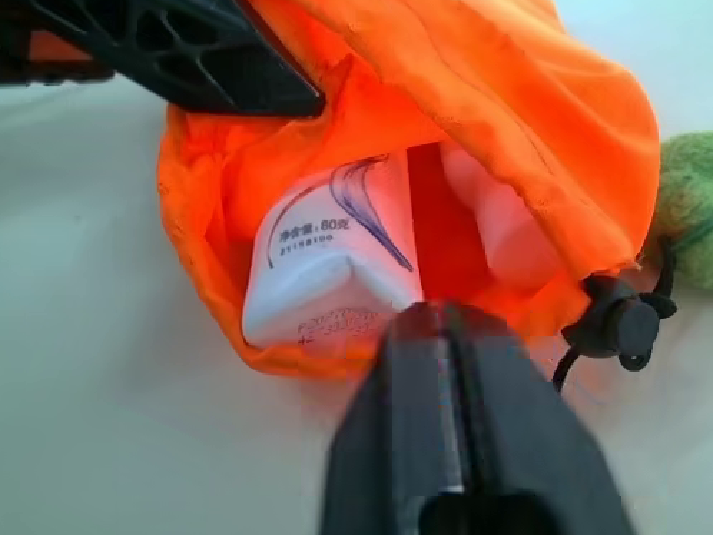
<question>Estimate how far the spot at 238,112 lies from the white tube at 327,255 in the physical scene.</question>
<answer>4.2 centimetres</answer>
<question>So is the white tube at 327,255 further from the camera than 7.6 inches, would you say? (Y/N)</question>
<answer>N</answer>
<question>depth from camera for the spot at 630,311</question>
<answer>10.7 centimetres</answer>
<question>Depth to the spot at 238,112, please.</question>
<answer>13.5 centimetres</answer>
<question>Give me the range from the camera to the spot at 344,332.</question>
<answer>12.8 centimetres</answer>
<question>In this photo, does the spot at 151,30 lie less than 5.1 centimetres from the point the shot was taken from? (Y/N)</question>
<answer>N</answer>
